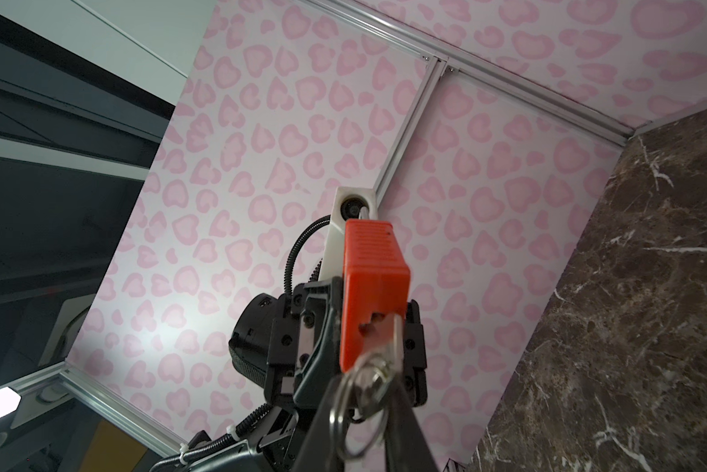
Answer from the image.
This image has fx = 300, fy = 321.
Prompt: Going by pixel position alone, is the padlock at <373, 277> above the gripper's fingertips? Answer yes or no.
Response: yes

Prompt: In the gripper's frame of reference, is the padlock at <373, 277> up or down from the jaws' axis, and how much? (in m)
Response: 0.031 meters up

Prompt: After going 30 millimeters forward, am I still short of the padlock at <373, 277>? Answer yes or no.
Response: no

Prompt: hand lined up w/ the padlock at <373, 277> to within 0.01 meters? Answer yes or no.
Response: no

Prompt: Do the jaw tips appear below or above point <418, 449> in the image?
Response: above

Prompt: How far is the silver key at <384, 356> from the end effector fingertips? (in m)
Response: 0.015 meters

